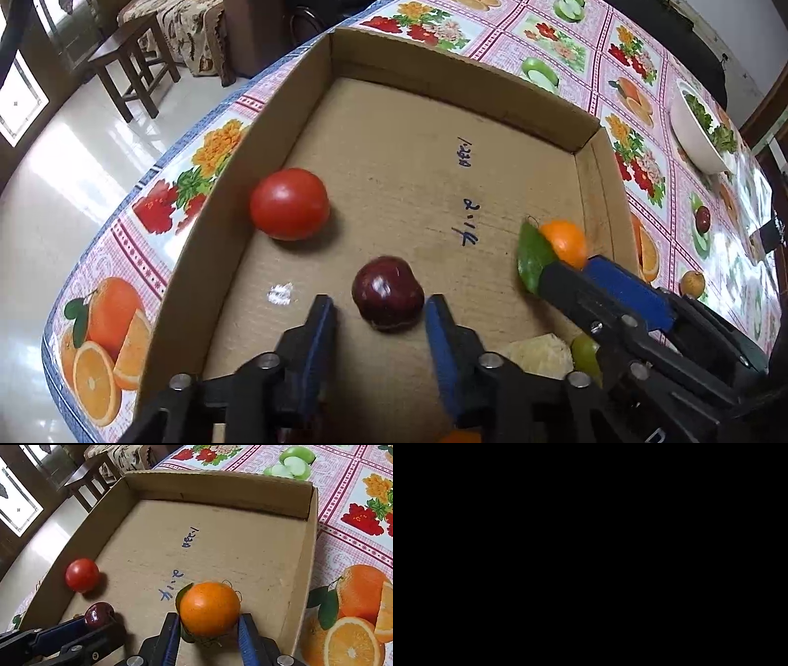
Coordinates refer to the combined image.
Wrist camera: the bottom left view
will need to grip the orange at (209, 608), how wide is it 1.3 in
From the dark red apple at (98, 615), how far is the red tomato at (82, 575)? 1.9 in
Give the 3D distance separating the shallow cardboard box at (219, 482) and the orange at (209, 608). 4.8 in
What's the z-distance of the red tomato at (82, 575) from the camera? 6.9 in
